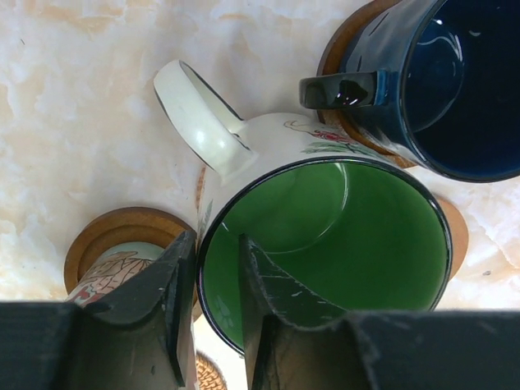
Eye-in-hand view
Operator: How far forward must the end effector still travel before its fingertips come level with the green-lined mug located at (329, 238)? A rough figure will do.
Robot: 47 mm
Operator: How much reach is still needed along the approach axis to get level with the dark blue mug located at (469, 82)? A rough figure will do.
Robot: 107 mm
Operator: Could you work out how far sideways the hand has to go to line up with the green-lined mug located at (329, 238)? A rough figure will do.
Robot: right 75 mm
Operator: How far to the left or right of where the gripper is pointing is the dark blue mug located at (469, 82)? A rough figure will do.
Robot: right 153 mm
